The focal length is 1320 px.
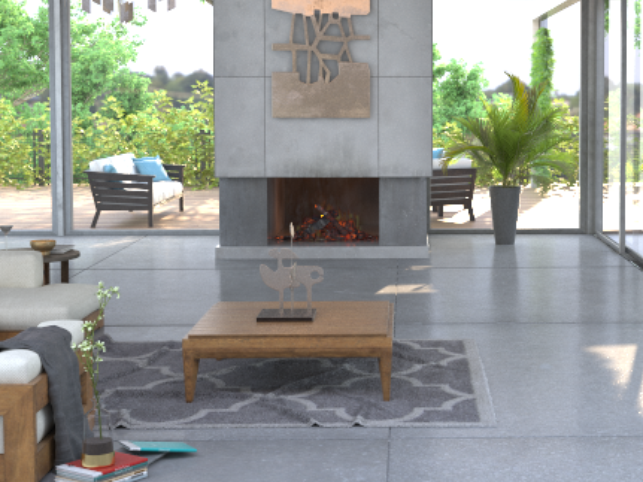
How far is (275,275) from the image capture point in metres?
7.25

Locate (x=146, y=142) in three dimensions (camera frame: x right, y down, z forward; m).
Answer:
(-1.90, -1.09, 14.75)

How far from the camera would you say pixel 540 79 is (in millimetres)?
14394

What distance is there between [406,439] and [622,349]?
2.43 metres

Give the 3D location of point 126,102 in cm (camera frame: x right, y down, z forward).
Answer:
(-212, -152, 1471)

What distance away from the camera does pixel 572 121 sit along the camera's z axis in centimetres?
1442

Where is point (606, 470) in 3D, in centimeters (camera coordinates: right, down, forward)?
(118, 95, 545)

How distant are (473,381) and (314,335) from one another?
99cm

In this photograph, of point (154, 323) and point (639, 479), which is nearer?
point (639, 479)

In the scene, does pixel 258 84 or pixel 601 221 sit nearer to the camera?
pixel 258 84

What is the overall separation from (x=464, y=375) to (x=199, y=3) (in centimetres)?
824

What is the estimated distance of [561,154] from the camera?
13932mm

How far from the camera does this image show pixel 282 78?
1239 centimetres

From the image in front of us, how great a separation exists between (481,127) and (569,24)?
160cm

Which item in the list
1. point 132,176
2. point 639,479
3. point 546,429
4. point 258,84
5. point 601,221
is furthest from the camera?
point 132,176

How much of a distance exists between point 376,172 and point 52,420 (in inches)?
279

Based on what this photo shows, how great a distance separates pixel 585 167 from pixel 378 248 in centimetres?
315

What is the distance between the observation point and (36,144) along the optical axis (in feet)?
48.6

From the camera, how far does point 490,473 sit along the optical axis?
17.9 ft

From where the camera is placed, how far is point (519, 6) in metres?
14.3

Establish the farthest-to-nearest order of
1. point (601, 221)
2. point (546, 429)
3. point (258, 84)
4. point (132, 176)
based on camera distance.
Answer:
point (132, 176)
point (601, 221)
point (258, 84)
point (546, 429)

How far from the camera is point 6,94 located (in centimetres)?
1478

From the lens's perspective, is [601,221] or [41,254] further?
[601,221]
